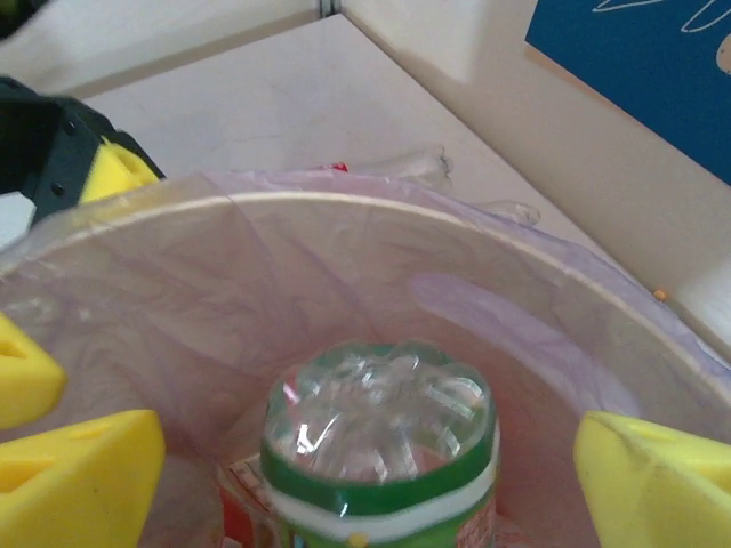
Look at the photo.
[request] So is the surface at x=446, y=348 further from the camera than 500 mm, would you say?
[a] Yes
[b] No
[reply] [b] No
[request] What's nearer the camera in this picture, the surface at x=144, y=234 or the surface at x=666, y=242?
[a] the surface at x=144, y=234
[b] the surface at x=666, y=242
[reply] [a] the surface at x=144, y=234
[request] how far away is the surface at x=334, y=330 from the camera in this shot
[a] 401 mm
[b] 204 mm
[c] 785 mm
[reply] [b] 204 mm
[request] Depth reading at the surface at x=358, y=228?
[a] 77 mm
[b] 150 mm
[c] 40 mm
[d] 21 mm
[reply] [b] 150 mm
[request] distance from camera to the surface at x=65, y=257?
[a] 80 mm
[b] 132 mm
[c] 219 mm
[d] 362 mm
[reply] [b] 132 mm
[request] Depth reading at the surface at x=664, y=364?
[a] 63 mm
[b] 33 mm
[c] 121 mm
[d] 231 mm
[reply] [c] 121 mm
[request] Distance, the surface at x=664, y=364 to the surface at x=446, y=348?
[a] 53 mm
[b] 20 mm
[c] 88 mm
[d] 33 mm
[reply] [c] 88 mm
